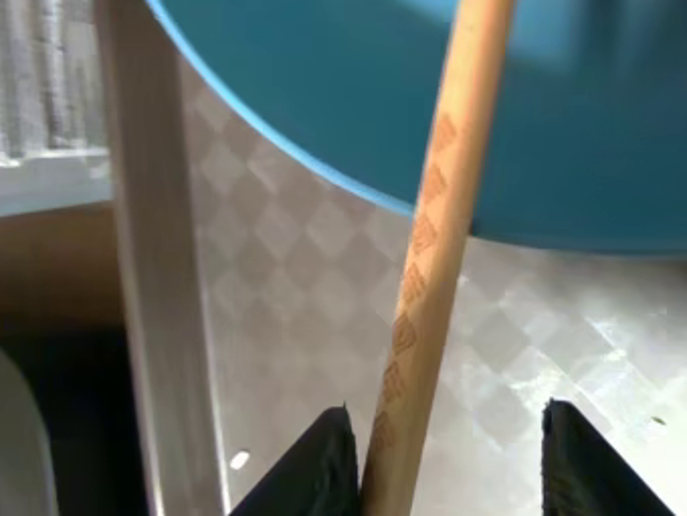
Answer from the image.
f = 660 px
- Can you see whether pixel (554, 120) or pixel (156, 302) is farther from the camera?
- Pixel (156, 302).
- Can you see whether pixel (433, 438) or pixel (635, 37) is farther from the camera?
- Pixel (433, 438).
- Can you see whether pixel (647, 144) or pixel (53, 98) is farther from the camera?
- Pixel (53, 98).
